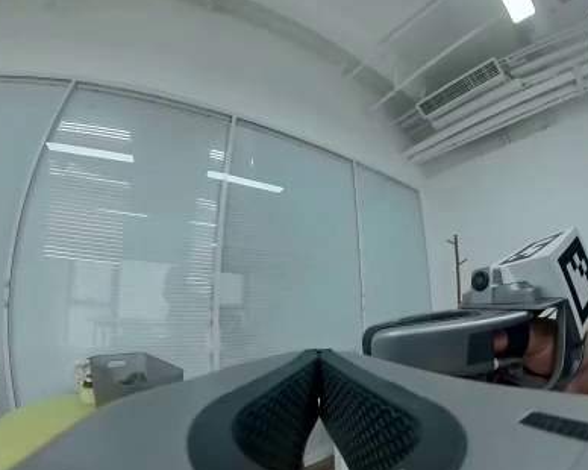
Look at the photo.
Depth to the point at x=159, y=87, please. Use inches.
50.6in
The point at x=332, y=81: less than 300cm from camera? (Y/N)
Y
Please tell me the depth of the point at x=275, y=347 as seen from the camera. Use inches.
51.4in
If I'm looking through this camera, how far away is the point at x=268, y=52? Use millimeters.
1819mm
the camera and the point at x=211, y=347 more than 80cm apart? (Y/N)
Y
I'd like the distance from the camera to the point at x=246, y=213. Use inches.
55.7in
